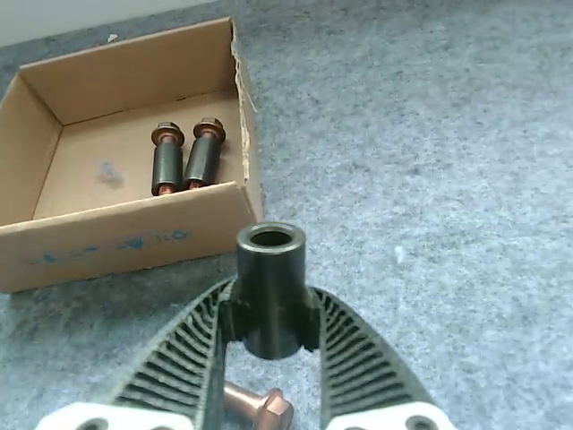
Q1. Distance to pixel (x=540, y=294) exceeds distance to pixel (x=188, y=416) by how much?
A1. 4.2 in

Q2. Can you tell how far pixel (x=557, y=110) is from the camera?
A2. 9.5 in

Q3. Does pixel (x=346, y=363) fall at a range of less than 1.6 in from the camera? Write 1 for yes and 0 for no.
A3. 0

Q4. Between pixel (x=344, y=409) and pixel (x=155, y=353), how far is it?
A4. 1.6 in

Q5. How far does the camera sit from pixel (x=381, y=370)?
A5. 3.4 in

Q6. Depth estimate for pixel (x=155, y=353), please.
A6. 3.4 in

